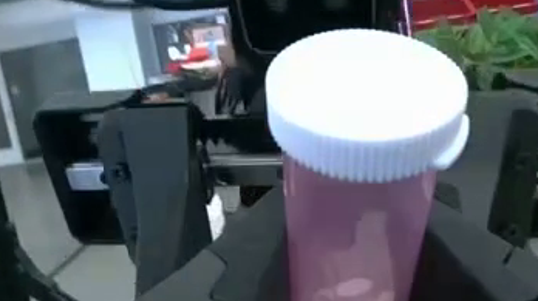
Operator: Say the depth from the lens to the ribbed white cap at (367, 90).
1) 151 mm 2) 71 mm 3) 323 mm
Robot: 2
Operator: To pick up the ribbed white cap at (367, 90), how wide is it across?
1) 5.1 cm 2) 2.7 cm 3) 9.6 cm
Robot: 2
